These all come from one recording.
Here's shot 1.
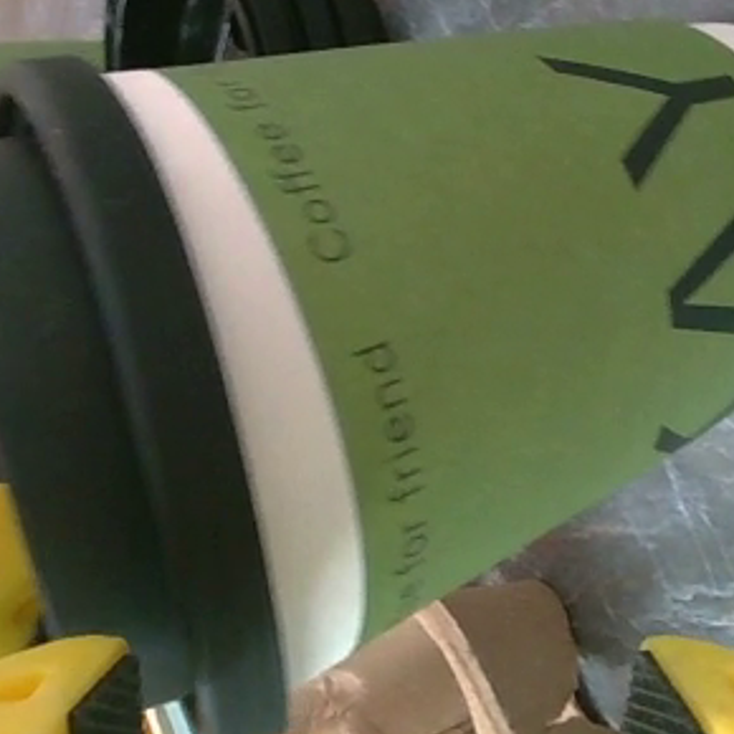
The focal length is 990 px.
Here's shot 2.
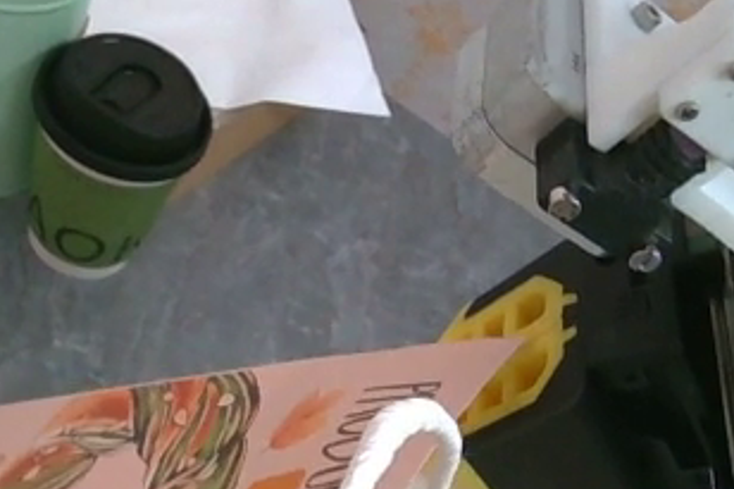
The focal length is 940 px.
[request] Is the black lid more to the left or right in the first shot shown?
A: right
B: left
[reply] B
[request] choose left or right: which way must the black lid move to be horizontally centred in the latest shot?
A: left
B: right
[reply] B
